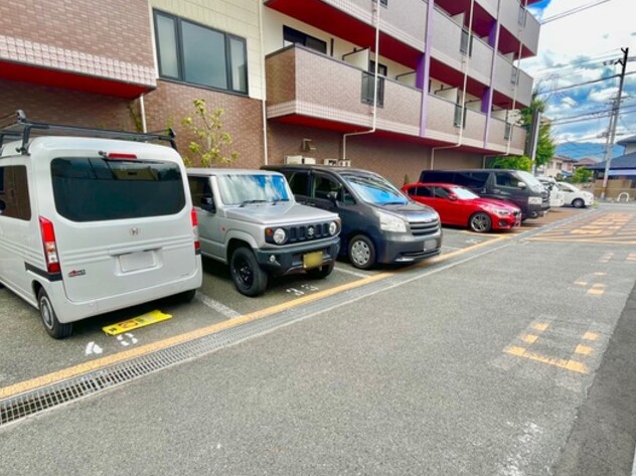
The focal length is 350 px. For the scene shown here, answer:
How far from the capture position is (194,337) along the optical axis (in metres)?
3.56

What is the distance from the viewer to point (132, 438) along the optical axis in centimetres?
216

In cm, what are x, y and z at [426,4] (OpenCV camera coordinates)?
(355, -749, 1209)

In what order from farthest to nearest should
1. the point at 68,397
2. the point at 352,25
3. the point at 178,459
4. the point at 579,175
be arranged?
the point at 579,175
the point at 352,25
the point at 68,397
the point at 178,459

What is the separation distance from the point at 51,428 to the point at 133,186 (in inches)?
89.4

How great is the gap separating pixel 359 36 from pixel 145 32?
22.1 ft

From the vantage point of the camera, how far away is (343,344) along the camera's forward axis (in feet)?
11.1

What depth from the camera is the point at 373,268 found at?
248 inches

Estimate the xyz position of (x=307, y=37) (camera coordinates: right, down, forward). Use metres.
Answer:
(-0.27, -5.79, 10.95)

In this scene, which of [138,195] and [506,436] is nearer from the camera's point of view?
[506,436]

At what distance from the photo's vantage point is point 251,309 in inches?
171

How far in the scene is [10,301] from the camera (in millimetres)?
4592

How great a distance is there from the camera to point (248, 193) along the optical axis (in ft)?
18.4

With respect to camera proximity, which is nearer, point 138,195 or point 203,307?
point 138,195

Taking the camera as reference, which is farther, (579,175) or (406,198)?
(579,175)

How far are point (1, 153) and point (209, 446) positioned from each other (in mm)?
3903

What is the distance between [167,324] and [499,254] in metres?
6.70

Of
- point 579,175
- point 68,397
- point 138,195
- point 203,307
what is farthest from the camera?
point 579,175

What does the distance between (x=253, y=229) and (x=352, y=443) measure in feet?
10.1

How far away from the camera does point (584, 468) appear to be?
72.0 inches

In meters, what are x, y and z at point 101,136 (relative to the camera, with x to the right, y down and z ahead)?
(-2.41, -1.11, 4.15)

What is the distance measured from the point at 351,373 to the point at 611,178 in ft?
154

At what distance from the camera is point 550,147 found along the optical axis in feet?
81.2
